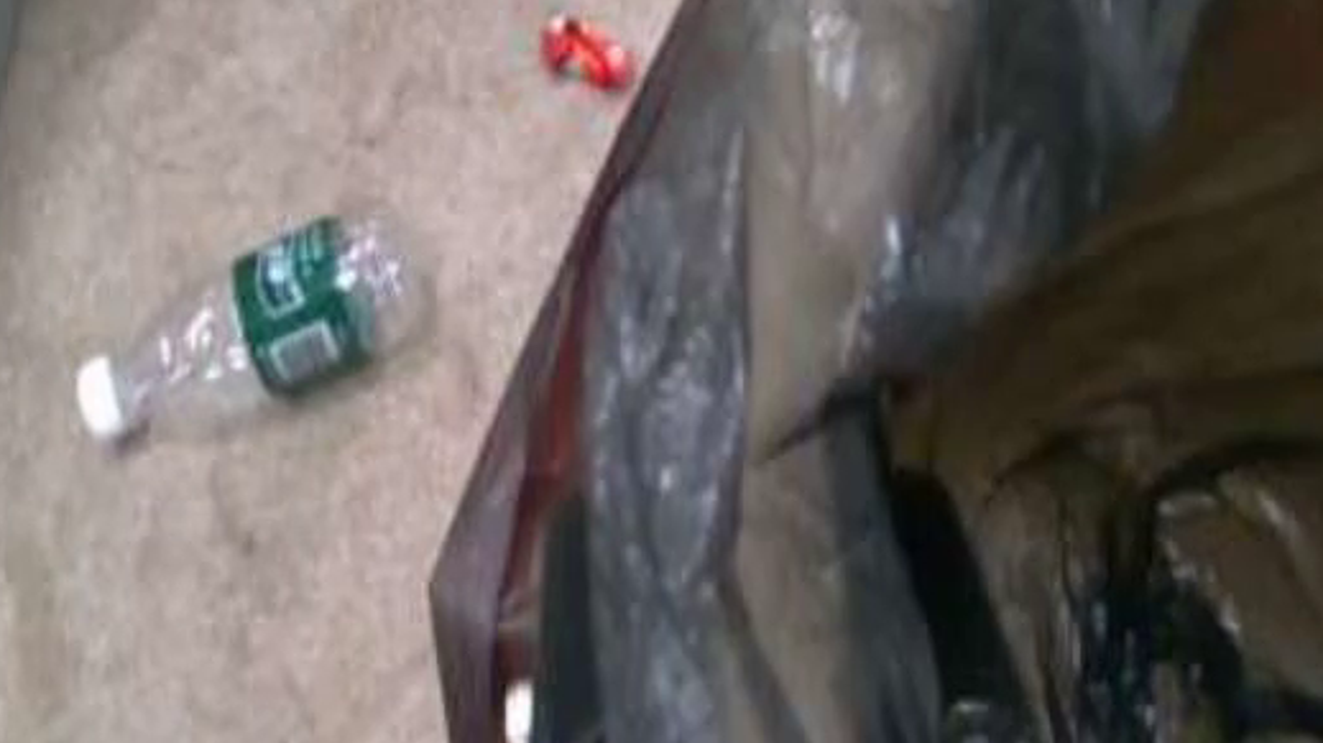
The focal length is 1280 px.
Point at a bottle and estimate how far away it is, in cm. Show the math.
Position in the image: (328, 300)
Edges: (83, 421), (405, 260)
Size in pixels = sqrt((405 - 83)^2 + (421 - 260)^2) = 360 px
True size: about 18.9 cm
Depth = focal length * true size / size in pixels = 1280 * 18.9 / 360 = 67.2 cm
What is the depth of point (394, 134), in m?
0.803
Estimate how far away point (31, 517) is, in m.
0.710
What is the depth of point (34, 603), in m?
0.680
